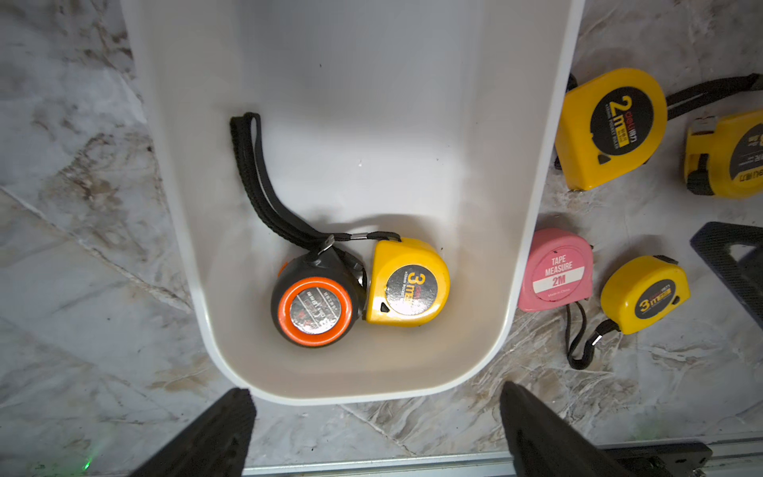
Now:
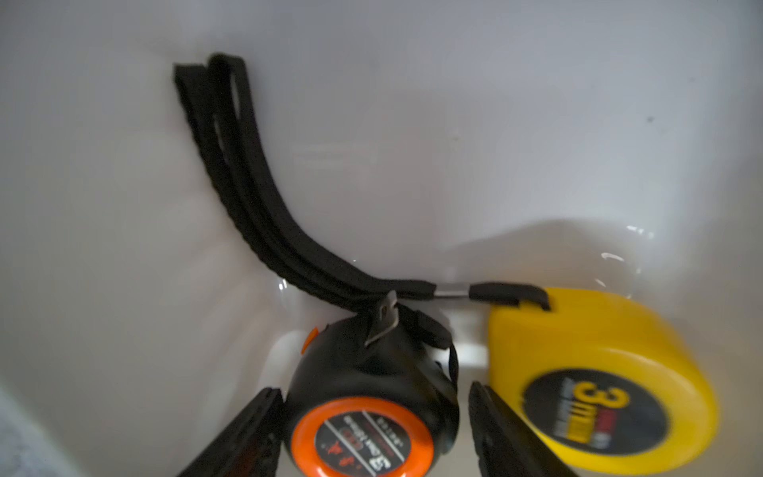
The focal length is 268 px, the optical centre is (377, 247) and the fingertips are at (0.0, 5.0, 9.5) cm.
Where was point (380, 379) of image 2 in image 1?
[324, 271]
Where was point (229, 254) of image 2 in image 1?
[243, 226]
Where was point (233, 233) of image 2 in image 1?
[248, 211]
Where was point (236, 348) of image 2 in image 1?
[242, 271]
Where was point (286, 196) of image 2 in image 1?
[275, 188]
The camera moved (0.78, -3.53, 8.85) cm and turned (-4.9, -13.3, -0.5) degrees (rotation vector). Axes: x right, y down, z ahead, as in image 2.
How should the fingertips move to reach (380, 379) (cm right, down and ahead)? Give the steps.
In image 1: (324, 271)
Lens distortion: small
Without the rotation = (324, 271) rotated by (4.9, 13.3, 0.5) degrees = (387, 248)
Disparity in y = 248 − 379 = -131 px
Pixels from centre = 248 − 247 = 1 px
Depth = (focal length × move down − pixels from centre × move ahead) ÷ disparity = (268 × (-3.53) − 1 × 8.85) ÷ (-131) = (-946.04 − 8.85) ÷ (-131) = -954.89 ÷ (-131) = 7.3 cm
Right of the camera ≈ 0.1 cm
Down from the camera ≈ 3.3 cm
From the fingertips = (right, down, depth) − fingertips = (0.1, 3.3, 7.3) − (0.0, 5.0, 9.5) = (0.1, -1.7, -2.2) cm
Between the fingers? no
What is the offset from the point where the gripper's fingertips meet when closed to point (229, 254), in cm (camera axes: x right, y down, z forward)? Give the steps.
In image 1: (243, 226)
Lens distortion: small
Without the rotation = (243, 226) rotated by (4.9, 13.3, 0.5) degrees = (313, 204)
Disparity in x = 313 − 229 = 84 px
Pixels from centre = 313 − 377 = -64 px
Depth = (focal length × move right − pixels from centre × move ahead) ÷ disparity = (268 × 0.78 − (-64) × 8.85) ÷ 84 = (209.04 − (-566.4)) ÷ 84 = 775.44 ÷ 84 = 9.2 cm
Right of the camera = (x − centre x) × depth ÷ focal length = (229 − 377) × 9.2 ÷ 268 = -5.1 cm
Down from the camera = (y − centre y) × depth ÷ focal length = (254 − 247) × 9.2 ÷ 268 = 0.2 cm
From the fingertips = (right, down, depth) − fingertips = (-5.1, 0.2, 9.2) − (0.0, 5.0, 9.5) = (-5.1, -4.8, -0.3) cm
Between the fingers? no
